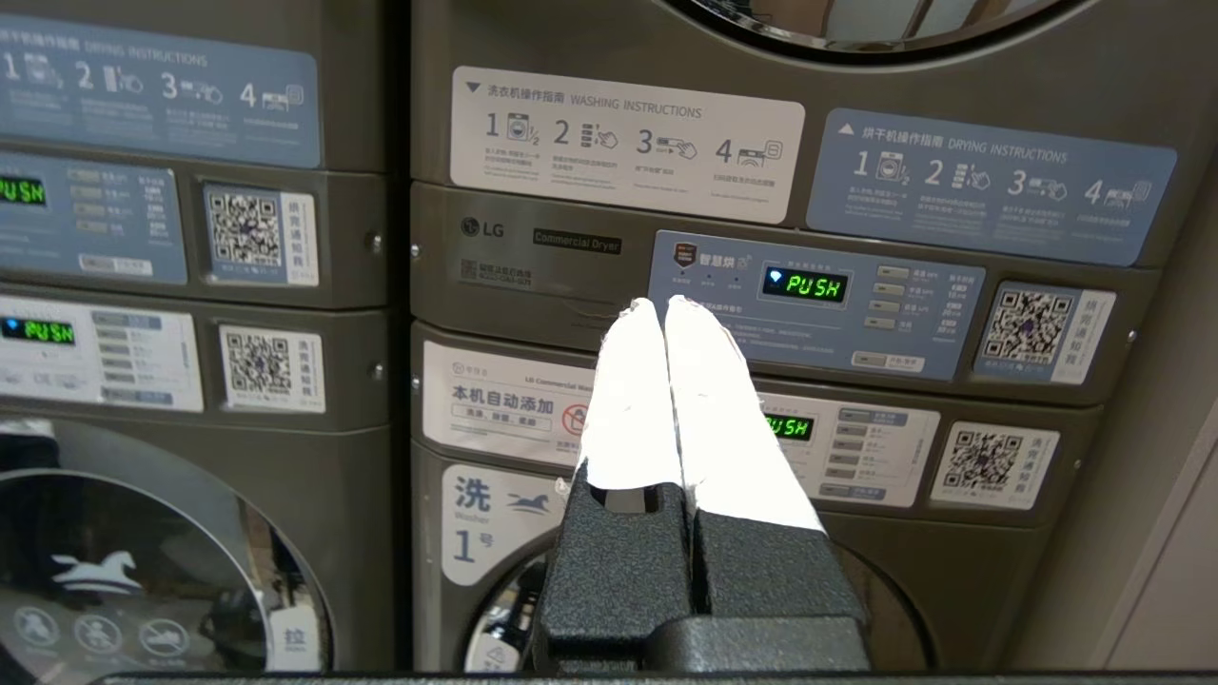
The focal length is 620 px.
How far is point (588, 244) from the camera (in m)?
0.536
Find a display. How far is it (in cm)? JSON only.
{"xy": [793, 283], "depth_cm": 53.1}
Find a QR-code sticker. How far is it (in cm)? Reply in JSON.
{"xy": [995, 459], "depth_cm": 59.6}
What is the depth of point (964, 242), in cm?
51.4
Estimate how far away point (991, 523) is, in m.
0.623
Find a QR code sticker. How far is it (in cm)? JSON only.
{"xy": [1025, 331], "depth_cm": 54.7}
